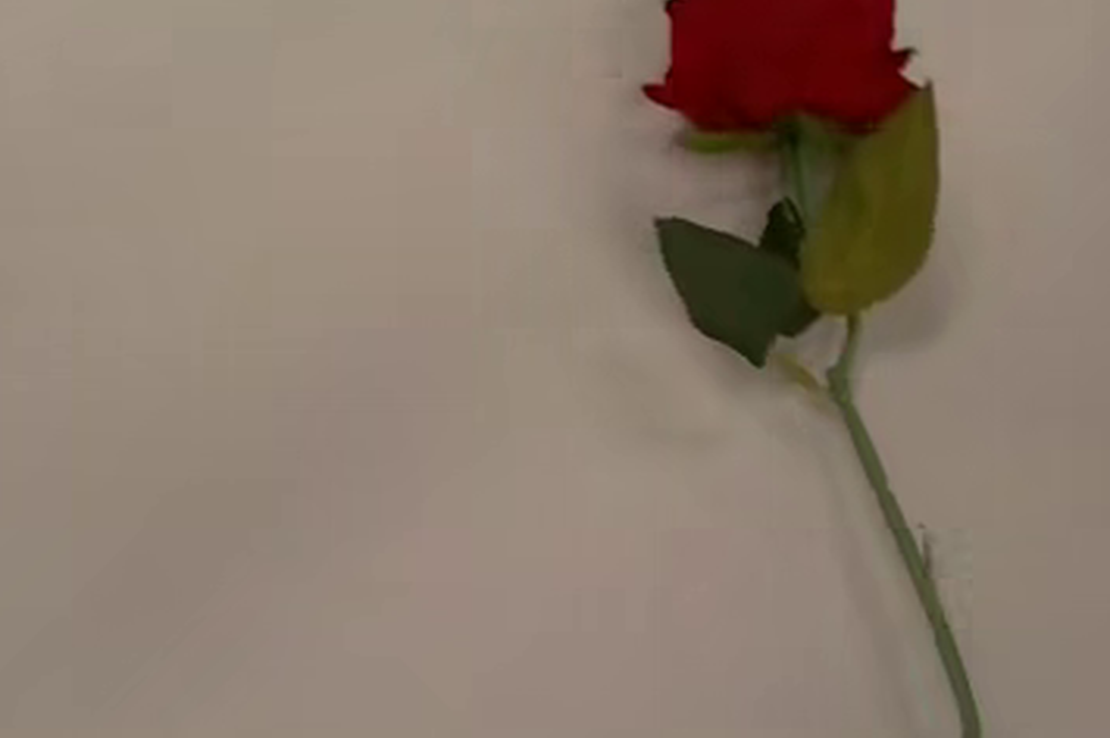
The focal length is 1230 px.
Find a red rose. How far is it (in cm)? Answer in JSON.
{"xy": [764, 26], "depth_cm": 37.6}
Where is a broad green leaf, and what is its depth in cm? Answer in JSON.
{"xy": [873, 226], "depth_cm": 37.3}
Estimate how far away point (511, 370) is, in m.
0.369
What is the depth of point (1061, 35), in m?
0.479
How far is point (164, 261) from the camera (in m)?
0.361
